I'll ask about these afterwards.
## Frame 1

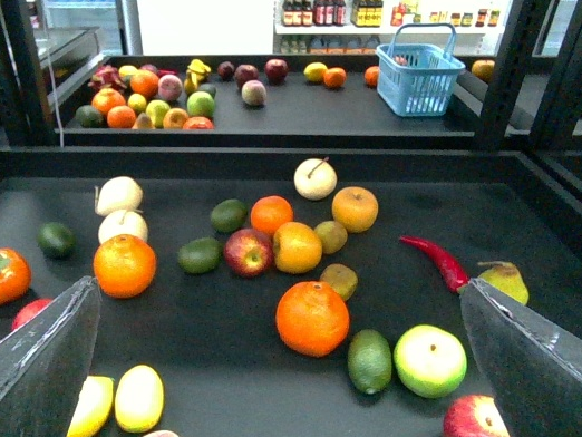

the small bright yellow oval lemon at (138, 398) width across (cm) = 5.5
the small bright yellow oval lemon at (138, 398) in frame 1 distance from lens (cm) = 49.2
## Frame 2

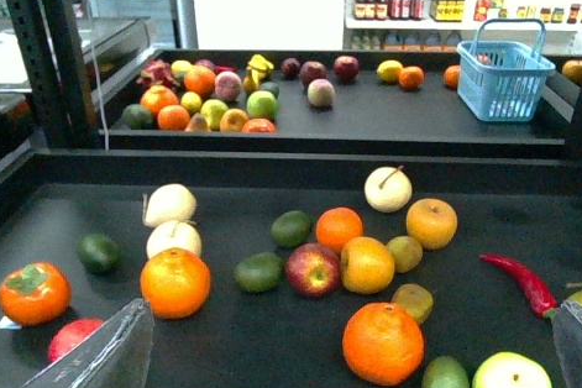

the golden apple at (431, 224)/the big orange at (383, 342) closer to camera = big orange
